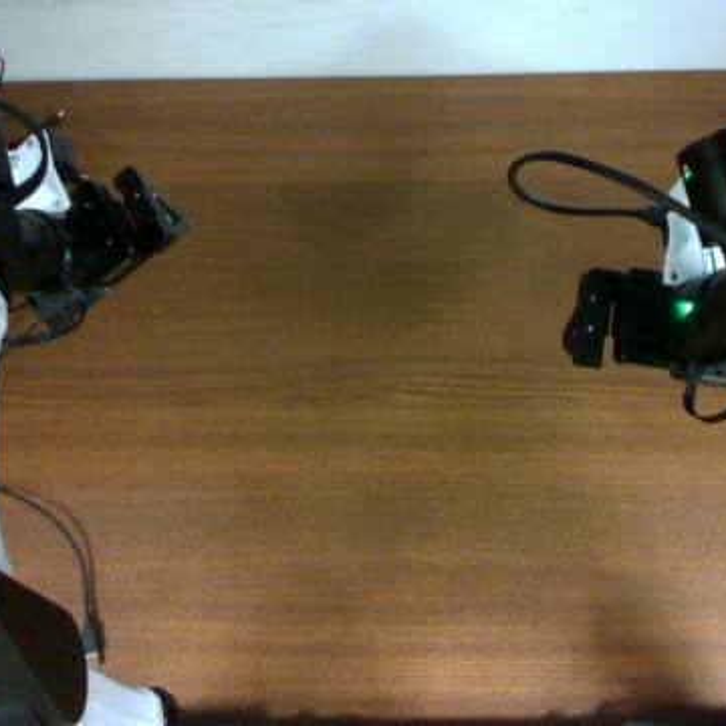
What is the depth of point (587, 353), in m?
0.626
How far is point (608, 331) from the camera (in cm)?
62.4
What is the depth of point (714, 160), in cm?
52.6
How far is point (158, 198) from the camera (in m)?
0.724
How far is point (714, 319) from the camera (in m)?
0.550
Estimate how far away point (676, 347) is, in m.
0.599
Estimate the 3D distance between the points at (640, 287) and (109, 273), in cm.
37.9
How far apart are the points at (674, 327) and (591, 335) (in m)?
0.058
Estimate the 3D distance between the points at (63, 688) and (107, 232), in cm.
33.4
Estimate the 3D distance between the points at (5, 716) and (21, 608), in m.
0.062
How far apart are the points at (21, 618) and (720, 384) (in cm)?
46.0
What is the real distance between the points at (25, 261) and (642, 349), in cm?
39.6
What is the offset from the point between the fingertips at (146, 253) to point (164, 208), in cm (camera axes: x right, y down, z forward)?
2.6, -3.0, -4.3
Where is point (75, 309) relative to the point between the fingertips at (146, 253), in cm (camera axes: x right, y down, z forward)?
-4.7, 5.0, -3.8
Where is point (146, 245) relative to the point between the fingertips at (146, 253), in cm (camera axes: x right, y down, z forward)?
2.5, 0.5, -9.2
